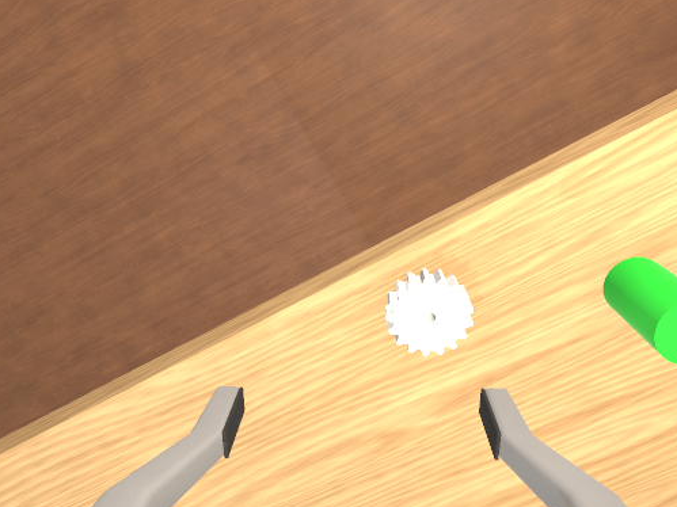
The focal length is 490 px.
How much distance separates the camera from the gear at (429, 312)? approximately 9.5 inches
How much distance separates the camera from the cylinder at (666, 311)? approximately 7.8 inches
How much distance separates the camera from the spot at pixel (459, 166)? approximately 39.8 inches
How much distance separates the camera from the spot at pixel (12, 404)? approximately 50.9 inches
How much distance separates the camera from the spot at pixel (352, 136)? approximately 39.4 inches
